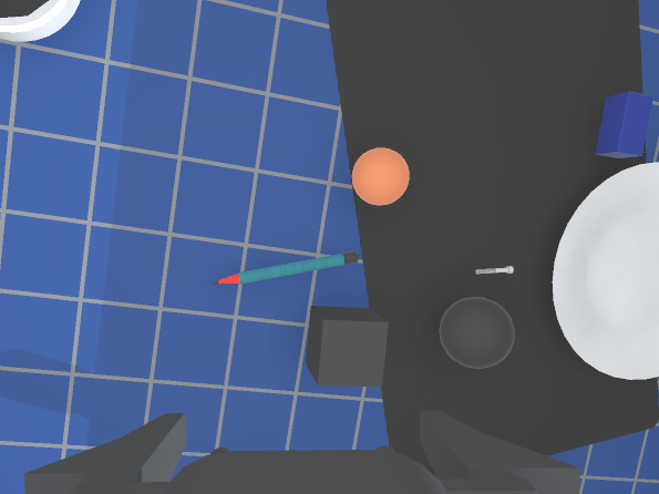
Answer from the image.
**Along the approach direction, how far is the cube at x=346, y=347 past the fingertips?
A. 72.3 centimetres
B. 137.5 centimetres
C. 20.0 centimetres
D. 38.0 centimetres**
C

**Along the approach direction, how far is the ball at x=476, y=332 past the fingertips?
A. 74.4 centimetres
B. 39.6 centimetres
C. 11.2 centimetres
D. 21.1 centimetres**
D

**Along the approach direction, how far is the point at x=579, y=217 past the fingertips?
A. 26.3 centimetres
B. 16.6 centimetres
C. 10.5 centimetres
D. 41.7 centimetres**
A

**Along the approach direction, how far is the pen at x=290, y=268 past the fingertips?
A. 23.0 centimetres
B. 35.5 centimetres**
A

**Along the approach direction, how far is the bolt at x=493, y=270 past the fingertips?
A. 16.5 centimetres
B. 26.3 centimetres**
B

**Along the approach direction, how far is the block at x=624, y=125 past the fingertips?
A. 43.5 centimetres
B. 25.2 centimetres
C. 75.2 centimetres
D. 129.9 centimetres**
B

